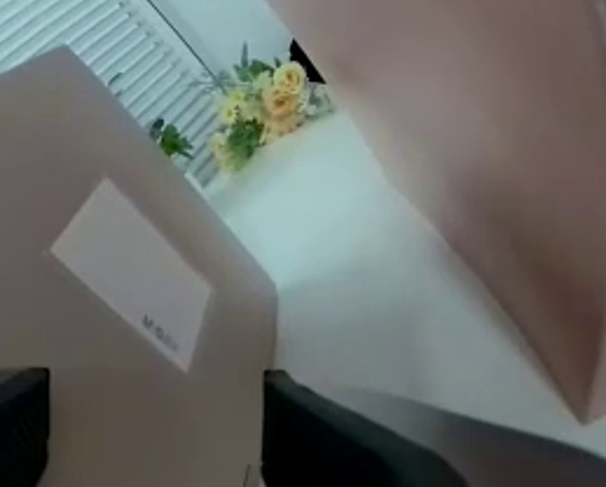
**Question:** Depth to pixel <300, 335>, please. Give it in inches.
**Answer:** 9.9 in

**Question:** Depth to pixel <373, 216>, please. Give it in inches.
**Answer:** 11.9 in

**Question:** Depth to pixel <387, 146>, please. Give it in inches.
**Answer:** 9.4 in

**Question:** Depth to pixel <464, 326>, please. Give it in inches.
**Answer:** 8.0 in

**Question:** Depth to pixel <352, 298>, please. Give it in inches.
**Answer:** 10.0 in

